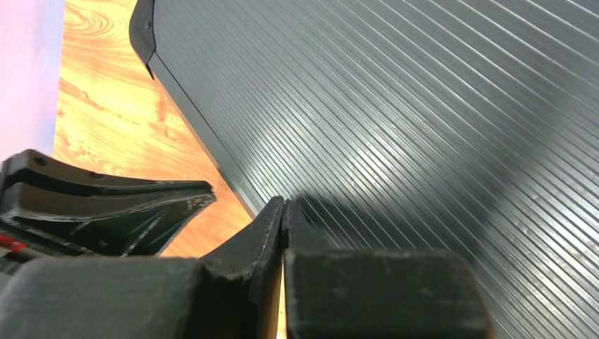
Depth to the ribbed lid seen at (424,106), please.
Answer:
About 11.5 cm
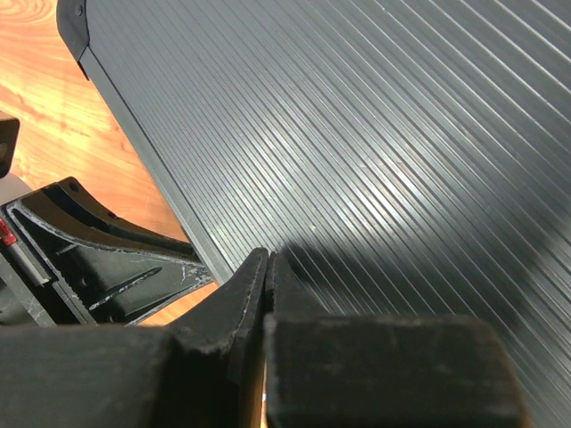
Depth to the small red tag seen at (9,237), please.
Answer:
About 21.2 cm
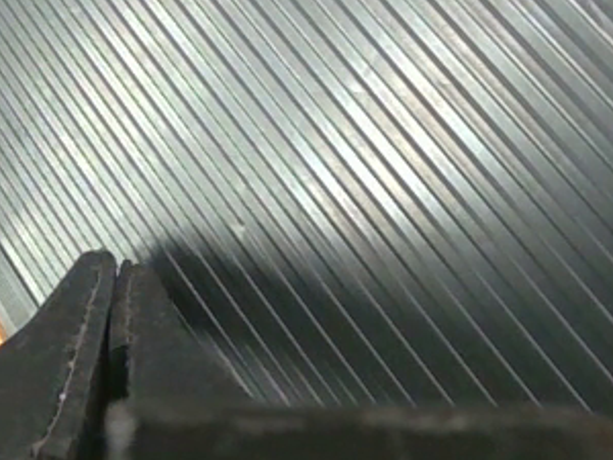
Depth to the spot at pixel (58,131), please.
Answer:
About 15.3 cm
